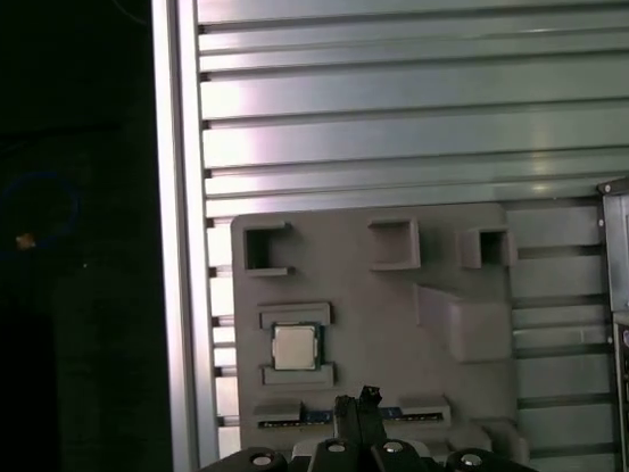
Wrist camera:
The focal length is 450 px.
Compared with the cpu at pixel (294, 348), is point (87, 218) closer to the camera? Return JSON.
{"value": false}
Compared with point (60, 191), is point (448, 26) closer to the camera? Return JSON.
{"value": true}
So how far away from us is point (6, 245) in this picture, in metres? Return JSON.
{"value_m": 1.27}
Distance, the cpu at pixel (294, 348) to point (448, 26), in metres? Return JSON.
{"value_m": 0.29}
Find the real distance, not the image one, between point (82, 384) and point (87, 218). [metres] Return JSON.
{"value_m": 0.46}
how far away is point (126, 330) from the camera in this shot
[metres] Return JSON.
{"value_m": 1.24}
